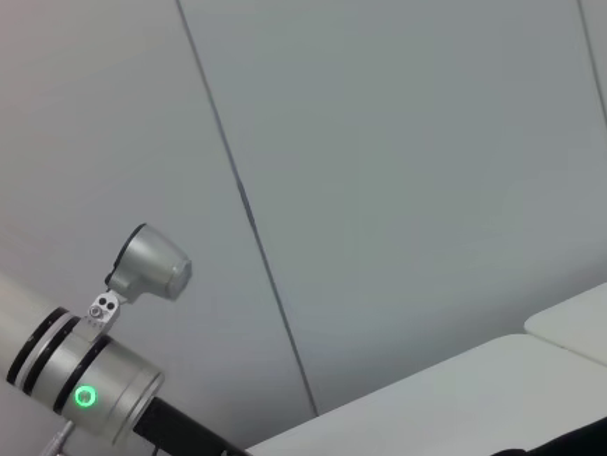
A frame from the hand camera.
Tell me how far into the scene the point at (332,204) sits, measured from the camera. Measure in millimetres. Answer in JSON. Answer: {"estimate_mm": 843}
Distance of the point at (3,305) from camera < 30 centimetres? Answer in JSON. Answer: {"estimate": false}
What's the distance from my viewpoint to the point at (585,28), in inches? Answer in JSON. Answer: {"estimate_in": 34.0}
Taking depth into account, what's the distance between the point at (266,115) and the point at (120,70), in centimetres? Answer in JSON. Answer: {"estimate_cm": 13.8}
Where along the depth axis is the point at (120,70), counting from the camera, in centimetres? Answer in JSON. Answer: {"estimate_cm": 77.6}
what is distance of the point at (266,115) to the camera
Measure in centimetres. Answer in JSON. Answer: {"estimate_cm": 81.2}
